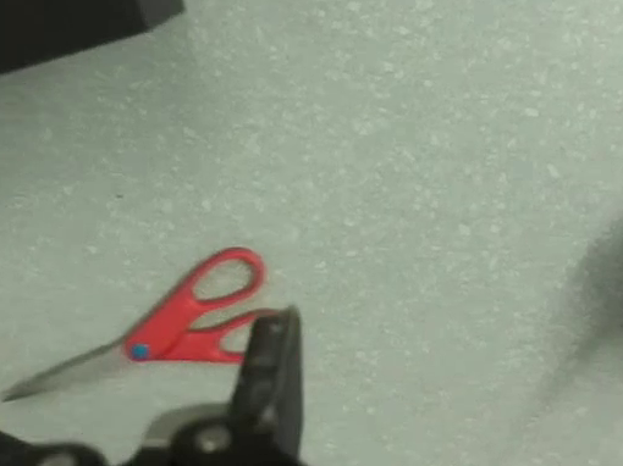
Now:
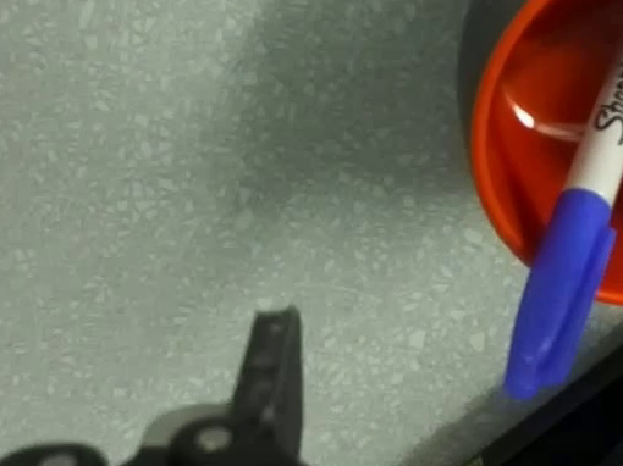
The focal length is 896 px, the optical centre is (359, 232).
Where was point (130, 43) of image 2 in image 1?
[515, 275]
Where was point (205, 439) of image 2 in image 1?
on the gripper
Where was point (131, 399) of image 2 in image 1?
out of view
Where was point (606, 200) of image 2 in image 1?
out of view
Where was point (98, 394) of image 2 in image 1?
out of view
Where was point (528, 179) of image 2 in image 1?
out of view
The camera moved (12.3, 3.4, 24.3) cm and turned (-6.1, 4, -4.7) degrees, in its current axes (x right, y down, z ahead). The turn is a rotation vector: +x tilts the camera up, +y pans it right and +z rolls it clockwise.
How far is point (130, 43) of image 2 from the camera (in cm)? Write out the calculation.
In image 1: (515, 275)
Lens distortion: small
With the camera's turn undone = (515, 275) rotated by (6.1, -4, 4.7) degrees = (451, 190)
Disparity in x = 451 - 130 = 321 px
Pixels from centre = 451 - 359 = 92 px
Depth = (focal length * move right - pixels from centre * move ahead) / disparity = (896 * 12.3 - 92 * 24.3) / 321 = (11020.8 - 2235.6) / 321 = 8785.2 / 321 = 27.4 cm
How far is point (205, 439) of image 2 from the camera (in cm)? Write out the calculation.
In image 1: it moves with the camera, so can't triangulate
Estimated depth ~ 11.4 cm
